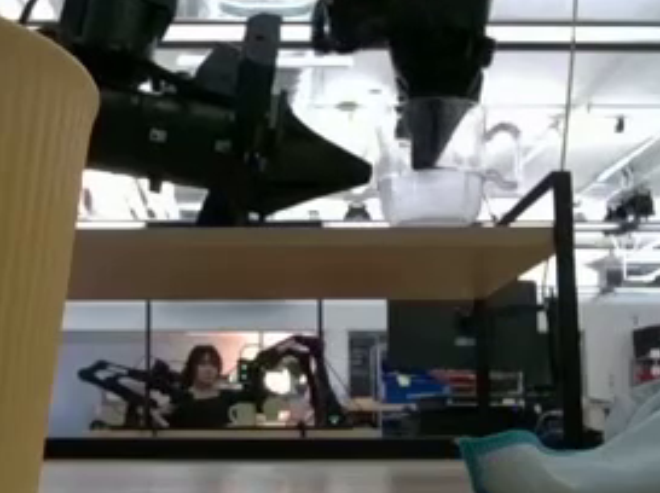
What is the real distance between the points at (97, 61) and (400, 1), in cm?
19.5
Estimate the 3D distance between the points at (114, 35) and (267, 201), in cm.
14.5
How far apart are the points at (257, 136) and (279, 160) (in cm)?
2.4
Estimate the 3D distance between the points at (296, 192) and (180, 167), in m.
0.078
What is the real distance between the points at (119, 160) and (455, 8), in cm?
22.3
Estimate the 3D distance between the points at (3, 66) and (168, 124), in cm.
10.3
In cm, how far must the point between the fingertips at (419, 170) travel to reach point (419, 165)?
1.0
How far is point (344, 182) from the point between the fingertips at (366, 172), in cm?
1.8
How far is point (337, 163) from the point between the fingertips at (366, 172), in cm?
2.6
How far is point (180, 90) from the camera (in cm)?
52.3
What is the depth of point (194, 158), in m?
0.505
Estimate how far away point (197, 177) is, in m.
0.516
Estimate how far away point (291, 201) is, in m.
0.533
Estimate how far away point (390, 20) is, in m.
0.480
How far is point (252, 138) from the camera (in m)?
0.508
